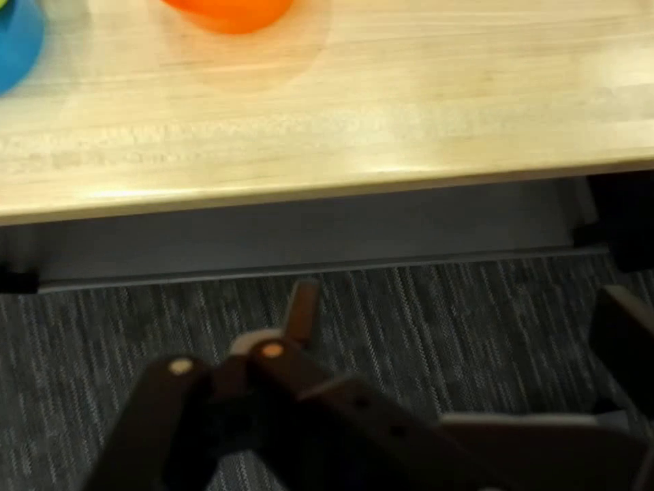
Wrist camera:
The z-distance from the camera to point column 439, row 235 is 1.4 metres.
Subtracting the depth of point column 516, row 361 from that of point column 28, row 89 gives -1.0 metres.
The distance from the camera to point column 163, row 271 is 1.4 metres.
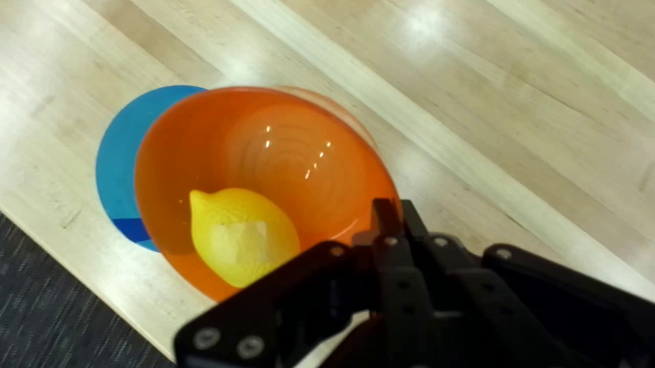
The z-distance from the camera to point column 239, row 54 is 0.3 metres.
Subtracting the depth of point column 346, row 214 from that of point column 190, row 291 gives 0.1 metres.
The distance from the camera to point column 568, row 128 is 0.3 metres.
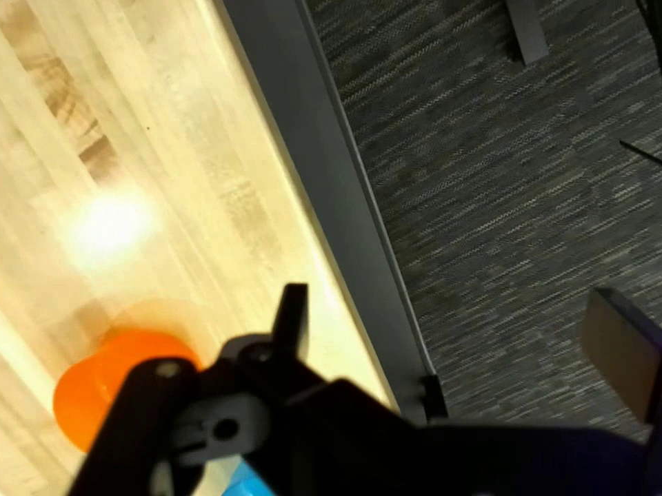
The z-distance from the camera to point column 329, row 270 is 0.4 metres.
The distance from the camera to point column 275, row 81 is 1.3 metres.
